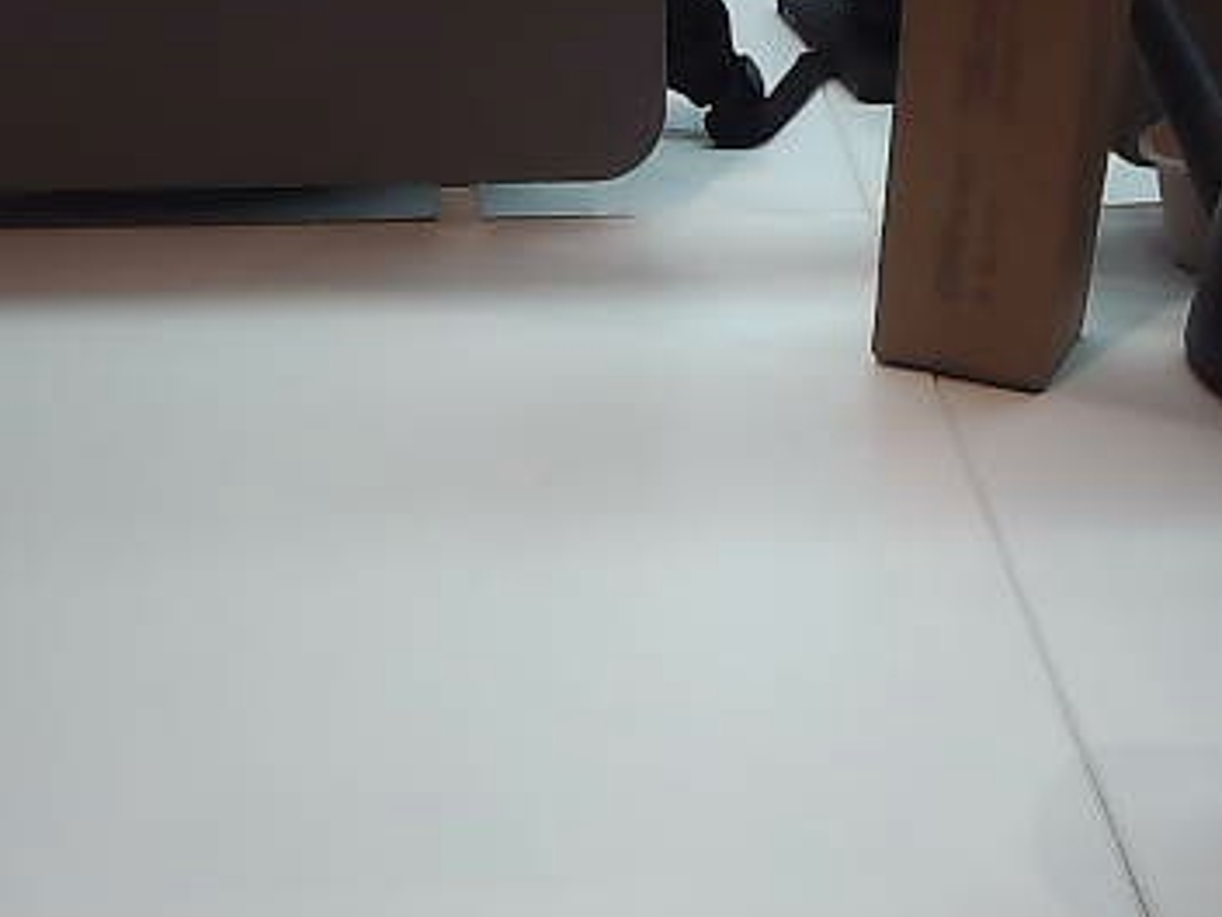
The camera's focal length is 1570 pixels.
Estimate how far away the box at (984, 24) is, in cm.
55.2
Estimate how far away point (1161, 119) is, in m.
0.73
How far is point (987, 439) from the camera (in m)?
0.57
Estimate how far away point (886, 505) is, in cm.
52.5
